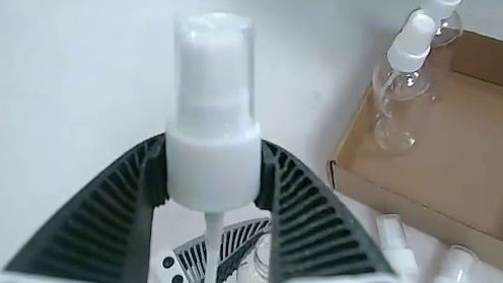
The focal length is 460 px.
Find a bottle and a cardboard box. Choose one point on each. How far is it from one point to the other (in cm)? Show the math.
Bottle: pixel (401, 77), depth ≈ 31.5 cm
Cardboard box: pixel (469, 187), depth ≈ 35.6 cm
Gap across the image ≈ 10.8 cm
Depth gap = 35.6 − 31.5 = 4.1 cm
Total distance = √(gap across the image² + depth gap²) = √(10.8² + 4.1²) = 11.6 cm
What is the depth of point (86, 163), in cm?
45.2
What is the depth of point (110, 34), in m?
0.549
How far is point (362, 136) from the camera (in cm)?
38.4
